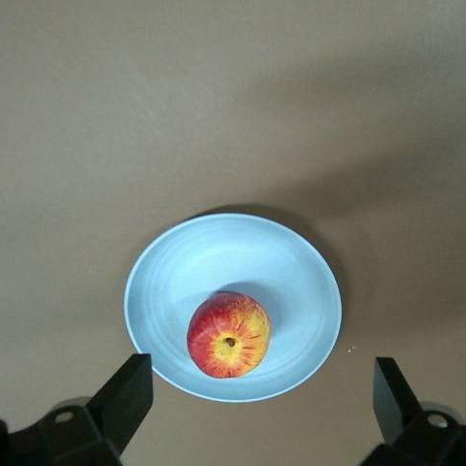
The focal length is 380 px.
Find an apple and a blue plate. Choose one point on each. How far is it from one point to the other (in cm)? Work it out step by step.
Apple: pixel (229, 329), depth: about 30.8 cm
Blue plate: pixel (249, 254), depth: about 34.9 cm
Gap in the image plane: about 6.1 cm
Depth gap = 34.9 - 30.8 = 4.1 cm
Distance = sqrt(gap in the image plane^2 + depth gap^2) = sqrt(6.1^2 + 4.1^2) = 7.3 cm
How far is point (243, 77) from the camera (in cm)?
30.3
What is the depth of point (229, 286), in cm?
36.1
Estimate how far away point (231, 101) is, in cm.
30.9
